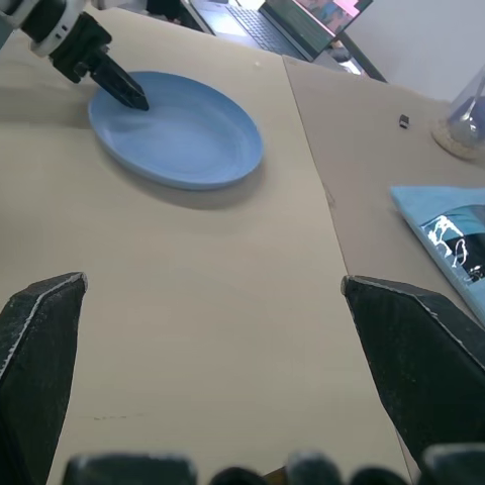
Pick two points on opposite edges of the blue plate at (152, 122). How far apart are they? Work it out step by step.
Real span: about 19.0 cm
Edges: (90, 102), (261, 159)
Span in the image = sqrt((261 - 90)^2 + (159 - 102)^2) = 180 px
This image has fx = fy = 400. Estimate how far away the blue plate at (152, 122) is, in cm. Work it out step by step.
Depth = focal length * real span / span in the image = 400 * 19.0 / 180 = 42.2 cm
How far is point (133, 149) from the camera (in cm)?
40.7
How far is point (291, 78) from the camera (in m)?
0.641
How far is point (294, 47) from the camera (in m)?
1.066
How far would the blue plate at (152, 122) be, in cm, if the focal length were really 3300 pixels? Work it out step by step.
Depth = focal length * real span / span in the image = 3300 * 19.0 / 180 = 348.3 cm
